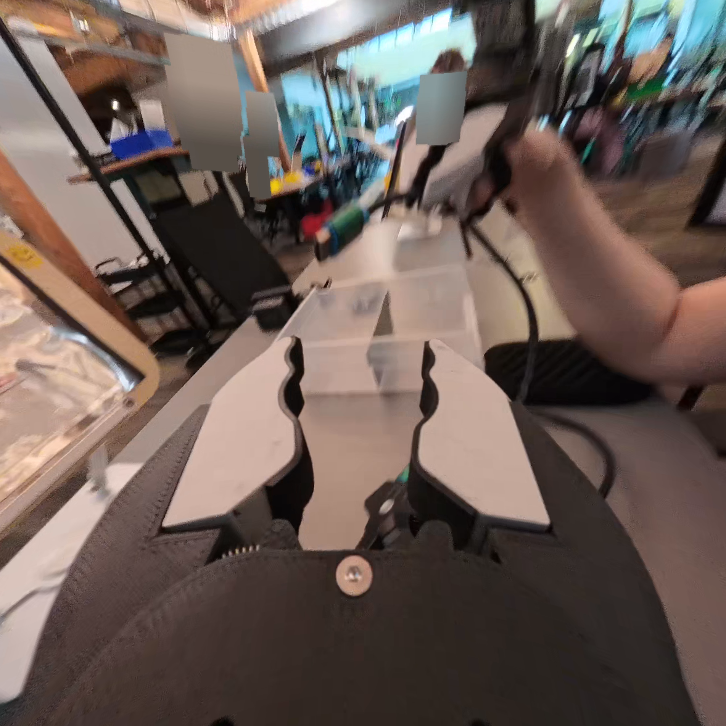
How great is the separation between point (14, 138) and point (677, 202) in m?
6.877

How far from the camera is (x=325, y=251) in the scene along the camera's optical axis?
0.152 meters

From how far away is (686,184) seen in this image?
2.881 m

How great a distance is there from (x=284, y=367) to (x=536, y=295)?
2.061 ft

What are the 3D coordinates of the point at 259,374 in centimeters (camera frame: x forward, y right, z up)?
(10.3, -3.5, -0.4)

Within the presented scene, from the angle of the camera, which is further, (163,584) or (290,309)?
(290,309)

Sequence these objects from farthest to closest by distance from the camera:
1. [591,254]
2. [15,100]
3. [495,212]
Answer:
1. [15,100]
2. [495,212]
3. [591,254]

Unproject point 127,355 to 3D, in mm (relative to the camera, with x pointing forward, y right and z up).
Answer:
(366, -280, 10)

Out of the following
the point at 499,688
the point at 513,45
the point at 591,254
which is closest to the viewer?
the point at 499,688

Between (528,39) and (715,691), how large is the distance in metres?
0.449

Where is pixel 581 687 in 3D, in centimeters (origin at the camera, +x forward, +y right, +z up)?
(4.0, 2.8, -4.2)

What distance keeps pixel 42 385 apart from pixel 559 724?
41.8 cm

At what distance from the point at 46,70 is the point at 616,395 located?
666.1cm

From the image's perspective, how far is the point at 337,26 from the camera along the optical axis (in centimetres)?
460.5

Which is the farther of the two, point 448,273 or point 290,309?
point 290,309

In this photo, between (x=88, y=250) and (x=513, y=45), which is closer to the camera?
(x=513, y=45)

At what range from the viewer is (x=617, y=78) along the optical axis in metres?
3.285

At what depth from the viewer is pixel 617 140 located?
3462 mm

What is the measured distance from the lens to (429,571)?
0.166 ft

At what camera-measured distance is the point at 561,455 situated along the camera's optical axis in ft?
0.245

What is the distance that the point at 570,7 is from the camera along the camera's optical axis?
3.840 meters

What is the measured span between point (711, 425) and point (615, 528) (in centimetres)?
55.3

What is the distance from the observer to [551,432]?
1.154 ft
